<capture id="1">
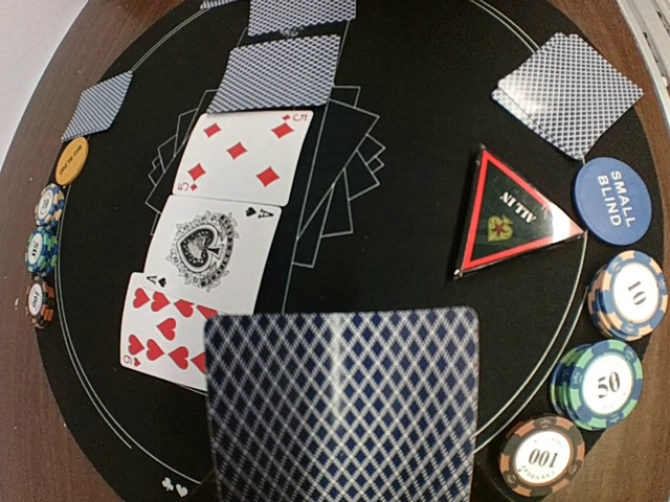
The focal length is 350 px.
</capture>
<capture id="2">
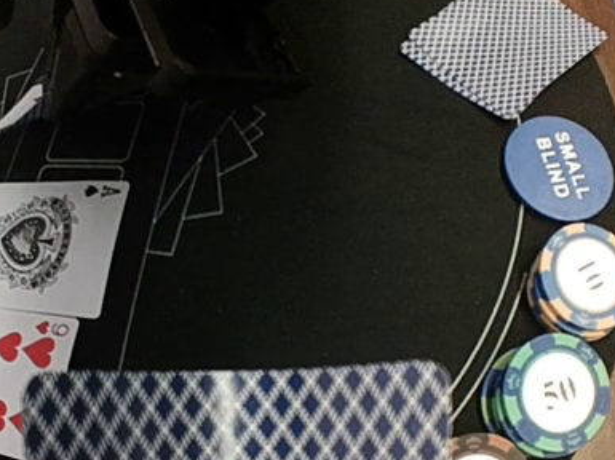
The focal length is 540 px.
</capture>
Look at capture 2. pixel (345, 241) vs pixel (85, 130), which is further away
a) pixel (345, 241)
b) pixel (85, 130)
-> b
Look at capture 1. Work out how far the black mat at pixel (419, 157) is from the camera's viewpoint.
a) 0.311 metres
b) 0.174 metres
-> b
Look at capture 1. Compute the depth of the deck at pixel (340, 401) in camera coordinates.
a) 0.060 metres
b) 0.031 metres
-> a
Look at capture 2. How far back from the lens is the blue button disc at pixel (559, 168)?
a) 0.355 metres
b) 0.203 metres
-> b
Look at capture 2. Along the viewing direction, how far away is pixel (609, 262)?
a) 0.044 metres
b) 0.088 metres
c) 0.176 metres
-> c
